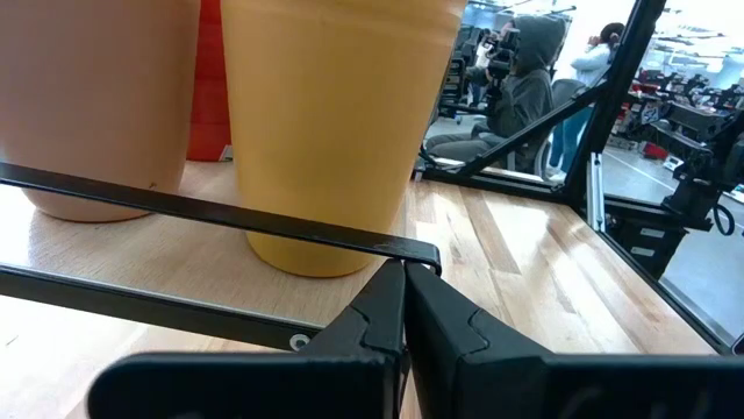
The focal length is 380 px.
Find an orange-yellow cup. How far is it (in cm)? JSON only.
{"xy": [337, 62], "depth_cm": 11.7}
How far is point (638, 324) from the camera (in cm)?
43.3
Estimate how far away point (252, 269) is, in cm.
15.7
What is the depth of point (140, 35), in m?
0.139
